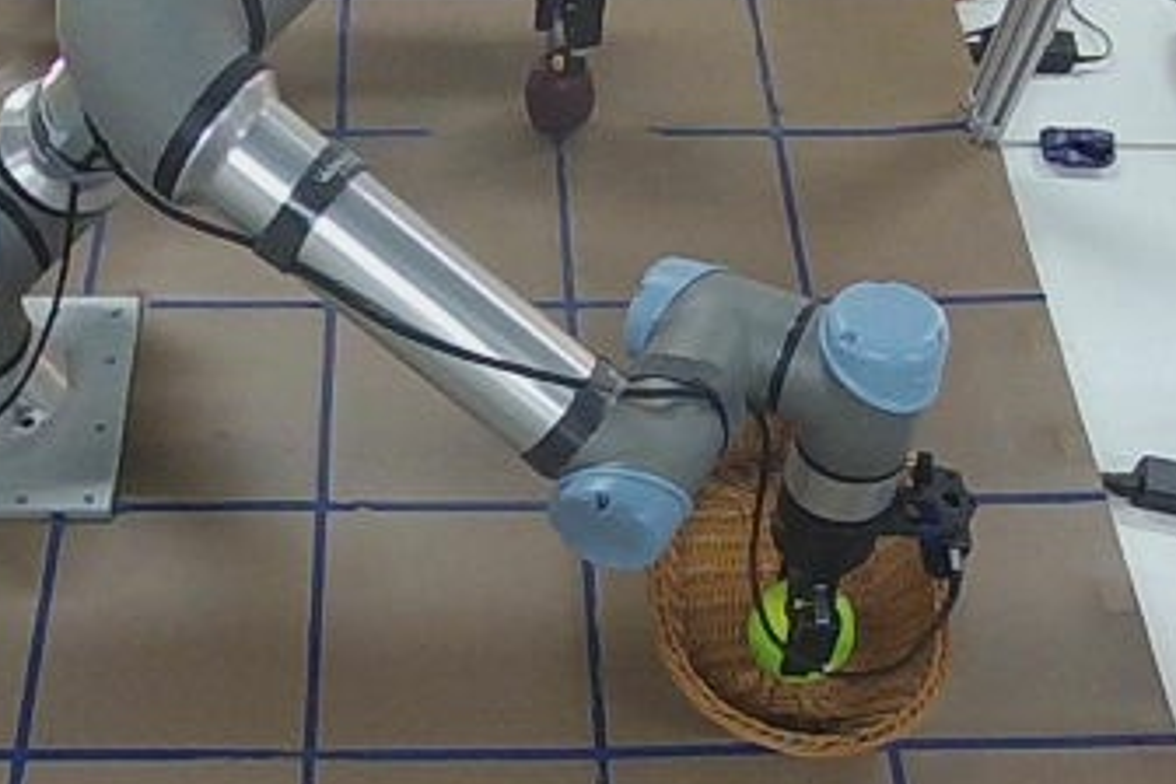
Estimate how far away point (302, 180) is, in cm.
72.1
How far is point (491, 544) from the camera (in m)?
1.163
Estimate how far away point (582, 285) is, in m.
1.313
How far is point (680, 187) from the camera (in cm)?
138.5
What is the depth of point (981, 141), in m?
1.396
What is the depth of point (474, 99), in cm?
145.2
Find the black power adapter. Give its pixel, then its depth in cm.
(1170, 488), 125.4 cm
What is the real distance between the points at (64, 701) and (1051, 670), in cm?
83.4
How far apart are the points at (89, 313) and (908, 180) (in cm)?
87.2
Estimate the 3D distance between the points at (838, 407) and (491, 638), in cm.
41.5
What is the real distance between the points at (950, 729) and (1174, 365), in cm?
56.7
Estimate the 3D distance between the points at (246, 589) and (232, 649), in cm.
5.9
